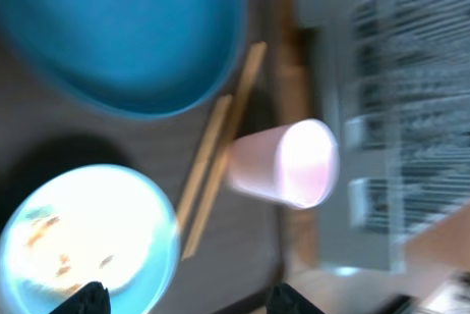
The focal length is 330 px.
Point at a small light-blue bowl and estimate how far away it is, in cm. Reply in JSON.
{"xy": [139, 55], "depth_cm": 28.1}
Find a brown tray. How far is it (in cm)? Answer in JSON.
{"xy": [38, 134], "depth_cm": 24.2}
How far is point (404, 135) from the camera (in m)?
0.55
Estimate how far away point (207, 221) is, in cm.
33.3
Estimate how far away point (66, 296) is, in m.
0.25
